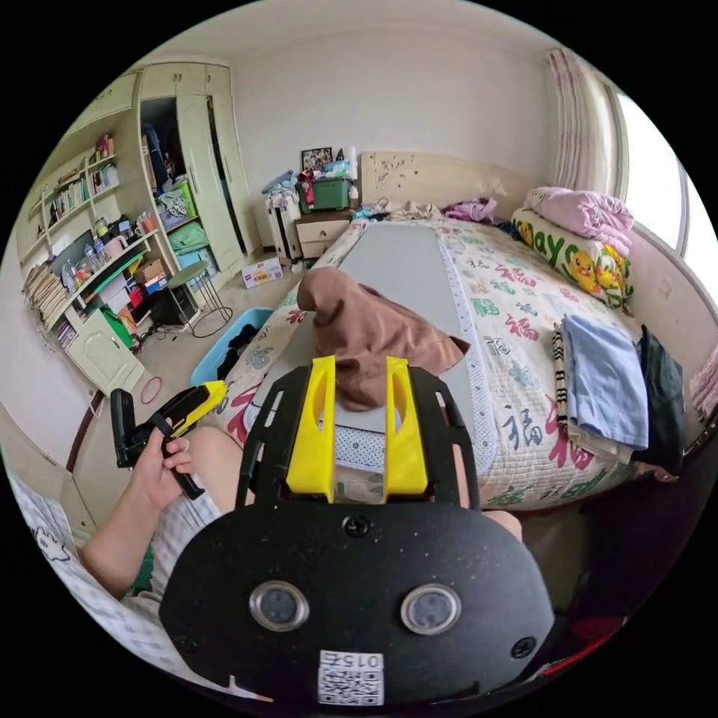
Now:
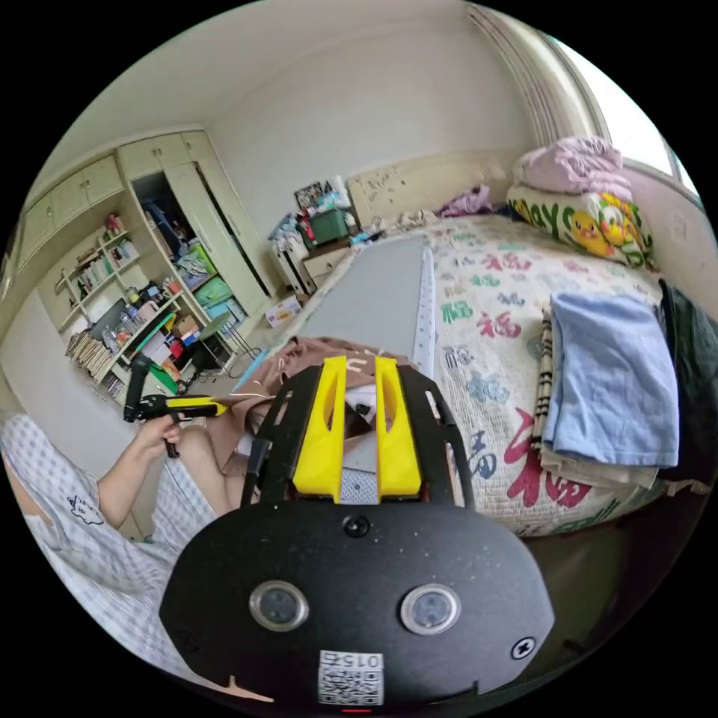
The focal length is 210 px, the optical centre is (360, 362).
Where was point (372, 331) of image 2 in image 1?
[413, 308]
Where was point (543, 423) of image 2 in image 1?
[565, 406]
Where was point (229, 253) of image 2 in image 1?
[215, 199]
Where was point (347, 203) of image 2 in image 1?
[354, 176]
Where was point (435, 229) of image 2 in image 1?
[442, 226]
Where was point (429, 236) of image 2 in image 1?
[437, 231]
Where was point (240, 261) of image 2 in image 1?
[223, 209]
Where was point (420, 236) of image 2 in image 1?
[429, 228]
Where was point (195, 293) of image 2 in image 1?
[169, 235]
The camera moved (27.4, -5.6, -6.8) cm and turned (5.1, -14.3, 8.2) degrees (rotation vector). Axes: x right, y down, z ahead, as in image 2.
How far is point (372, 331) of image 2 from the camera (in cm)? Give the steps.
Same point in image 1: (413, 308)
Lens distortion: small
Corrected for the turn = (413, 308) rotated by (-5.1, 14.3, -8.2) degrees = (464, 312)
Shift in x = 464 - 372 = 92 px
Pixels from centre = 464 - 360 = 104 px
Depth = (focal length × move right - pixels from centre × move ahead) / shift = (210 × 27.4 - 104 × (-6.8)) / 92 = (5754 - (-707.2)) / 92 = 6461.2 / 92 = 70.2 cm
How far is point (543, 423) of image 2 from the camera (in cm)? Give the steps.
Same point in image 1: (565, 406)
Lens distortion: too large to triangulate
Depth ≈ 28.9 cm
